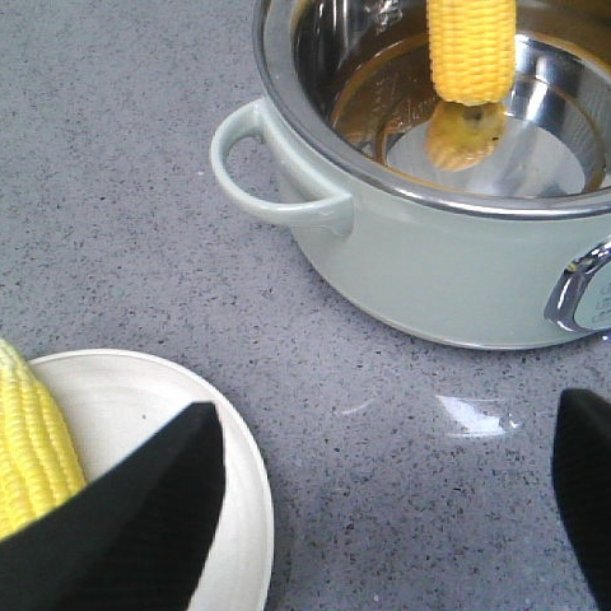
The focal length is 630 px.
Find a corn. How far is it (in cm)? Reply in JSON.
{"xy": [471, 32], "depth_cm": 28.2}
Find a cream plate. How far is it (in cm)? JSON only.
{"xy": [117, 395], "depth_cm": 33.1}
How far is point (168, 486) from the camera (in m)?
0.09
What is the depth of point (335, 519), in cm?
31.1
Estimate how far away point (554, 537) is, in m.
0.30
